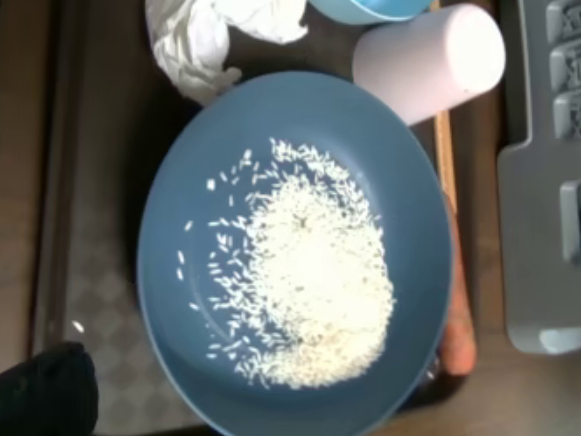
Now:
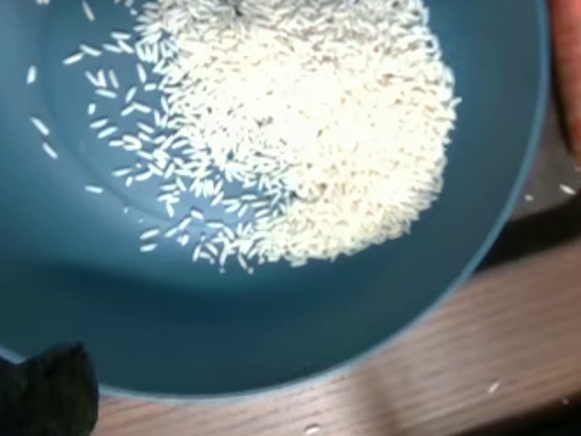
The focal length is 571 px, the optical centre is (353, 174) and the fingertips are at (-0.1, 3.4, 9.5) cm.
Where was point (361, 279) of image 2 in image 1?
[332, 402]
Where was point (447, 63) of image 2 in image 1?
[390, 280]
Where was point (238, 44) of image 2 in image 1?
[300, 241]
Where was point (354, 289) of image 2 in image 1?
[328, 408]
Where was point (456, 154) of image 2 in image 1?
[393, 330]
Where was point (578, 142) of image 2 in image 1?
[444, 341]
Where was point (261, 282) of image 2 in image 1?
[274, 395]
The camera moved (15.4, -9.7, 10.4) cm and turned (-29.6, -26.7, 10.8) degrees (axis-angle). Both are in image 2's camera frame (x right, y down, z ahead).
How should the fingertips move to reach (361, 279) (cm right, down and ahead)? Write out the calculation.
In image 1: (332, 402)
Lens distortion: small
Corrected for the turn = (332, 402) rotated by (29.6, 26.7, -10.8) degrees = (629, 72)
Parallax in x = 629 - 361 = 268 px
Pixels from centre = 629 - 353 = 276 px
Depth = (focal length · move right - pixels from centre · move ahead) / parallax = (571 · 15.4 - 276 · 10.4) / 268 = (8793.4 - 2870.4) / 268 = 5923 / 268 = 22.1 cm
Right of the camera = (x - centre x) · depth / focal length = (361 - 353) · 22.1 / 571 = 0.3 cm
Down from the camera = (y - centre y) · depth / focal length = (279 - 174) · 22.1 / 571 = 4.1 cm
From the fingertips = (right, down, depth) - fingertips = (0.3, 4.1, 22.1) - (-0.1, 3.4, 9.5) = (0.4, 0.7, 12.6) cm
Between the fingers? no
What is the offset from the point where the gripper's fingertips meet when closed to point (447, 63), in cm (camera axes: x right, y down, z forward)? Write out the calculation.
In image 1: (390, 280)
Lens distortion: small
Corrected for the turn = (390, 280) rotated by (29.6, 26.7, -10.8) degrees = (696, -77)
Parallax in x = 696 - 447 = 249 px
Pixels from centre = 696 - 353 = 343 px
Depth = (focal length · move right - pixels from centre · move ahead) / parallax = (571 · 15.4 - 343 · 10.4) / 249 = (8793.4 - 3567.2) / 249 = 5226.2 / 249 = 21.0 cm
Right of the camera = (x - centre x) · depth / focal length = (447 - 353) · 21.0 / 571 = 3.5 cm
Down from the camera = (y - centre y) · depth / focal length = (63 - 174) · 21.0 / 571 = -4.1 cm
From the fingertips = (right, down, depth) - fingertips = (3.5, -4.1, 21.0) - (-0.1, 3.4, 9.5) = (3.6, -7.5, 11.5) cm
Between the fingers? no
